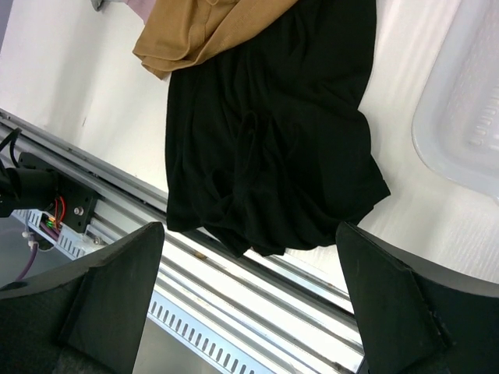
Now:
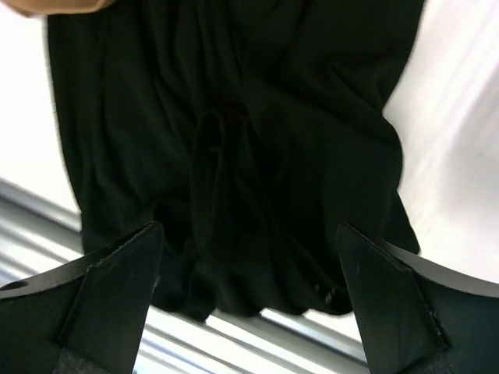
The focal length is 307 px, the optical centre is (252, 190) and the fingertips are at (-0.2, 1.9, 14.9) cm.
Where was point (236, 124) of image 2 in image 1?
[265, 120]
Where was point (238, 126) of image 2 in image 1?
[267, 121]
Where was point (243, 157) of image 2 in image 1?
[269, 138]
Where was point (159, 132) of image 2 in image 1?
[221, 131]
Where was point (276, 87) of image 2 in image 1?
[288, 96]
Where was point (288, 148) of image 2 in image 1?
[296, 132]
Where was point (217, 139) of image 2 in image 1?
[253, 126]
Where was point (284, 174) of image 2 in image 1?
[295, 149]
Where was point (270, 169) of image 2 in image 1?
[287, 148]
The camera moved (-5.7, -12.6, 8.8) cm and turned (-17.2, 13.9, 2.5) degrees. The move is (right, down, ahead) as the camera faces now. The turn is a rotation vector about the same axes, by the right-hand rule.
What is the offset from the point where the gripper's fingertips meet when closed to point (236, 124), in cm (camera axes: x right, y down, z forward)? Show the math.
Match in image 1: (265, 120)
Lens distortion: small
Without the rotation = (265, 120) rotated by (17.2, -13.9, -2.5) degrees = (180, 10)
Parallax in y = 10 - 124 = -114 px
Pixels from centre = 10 - 190 = -180 px
Depth = (focal length * move down - pixels from centre * move ahead) / parallax = (307 * (-12.6) - (-180) * 8.8) / (-114) = (-3868.2 - (-1584)) / (-114) = -2284.2 / (-114) = 20.0 cm
Right of the camera = (x - centre x) * depth / focal length = (236 - 252) * 20.0 / 307 = -1.0 cm
Down from the camera = (y - centre y) * depth / focal length = (124 - 190) * 20.0 / 307 = -4.3 cm
From the fingertips = (right, down, depth) - fingertips = (-1.0, -4.3, 20.0) - (-0.2, 1.9, 14.9) = (-0.8, -6.2, 5.1) cm
Between the fingers? no
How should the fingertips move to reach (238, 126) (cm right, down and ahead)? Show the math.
Match in image 1: (267, 121)
Lens distortion: small
Without the rotation = (267, 121) rotated by (17.2, -13.9, -2.5) degrees = (183, 12)
Parallax in y = 12 - 126 = -114 px
Pixels from centre = 12 - 190 = -178 px
Depth = (focal length * move down - pixels from centre * move ahead) / parallax = (307 * (-12.6) - (-178) * 8.8) / (-114) = (-3868.2 - (-1566.4)) / (-114) = -2301.8 / (-114) = 20.2 cm
Right of the camera = (x - centre x) * depth / focal length = (238 - 252) * 20.2 / 307 = -0.9 cm
Down from the camera = (y - centre y) * depth / focal length = (126 - 190) * 20.2 / 307 = -4.2 cm
From the fingertips = (right, down, depth) - fingertips = (-0.9, -4.2, 20.2) - (-0.2, 1.9, 14.9) = (-0.7, -6.1, 5.3) cm
Between the fingers? no
